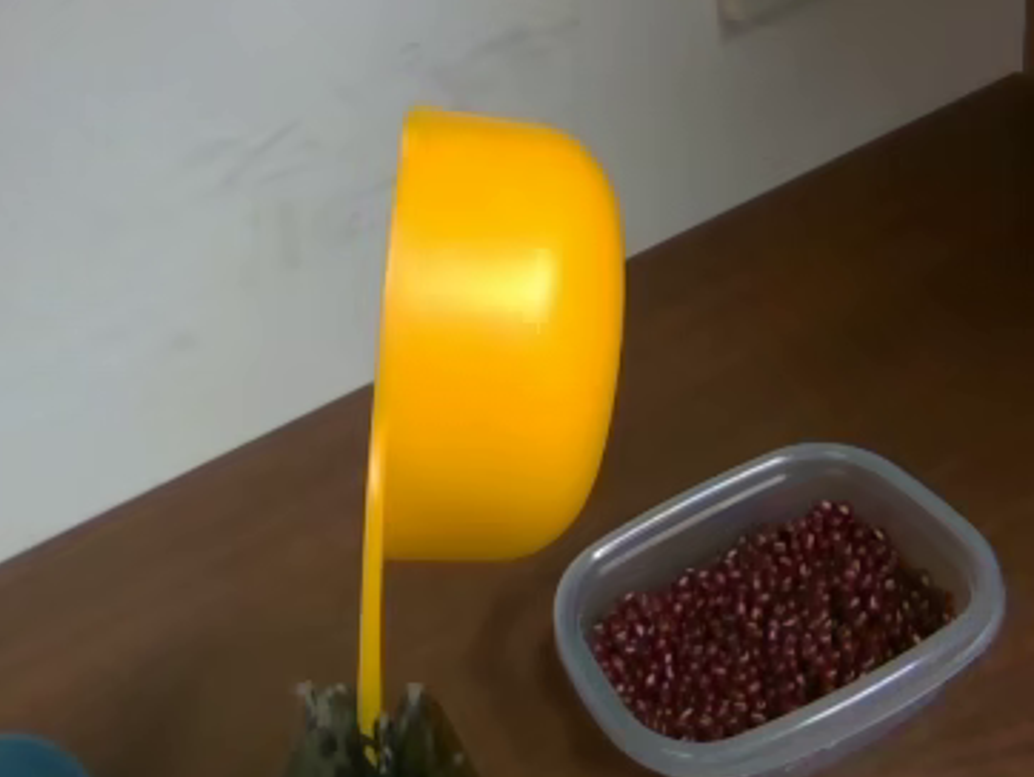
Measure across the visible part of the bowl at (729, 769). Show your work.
Actual size ≈ 16.3 cm
Edge pixels: (595, 719), (959, 516)
Apparent size = √((959 − 595)² + (719 − 516)²) = 417 px
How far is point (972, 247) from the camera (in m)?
0.580
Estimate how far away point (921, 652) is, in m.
0.326
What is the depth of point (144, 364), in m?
0.628
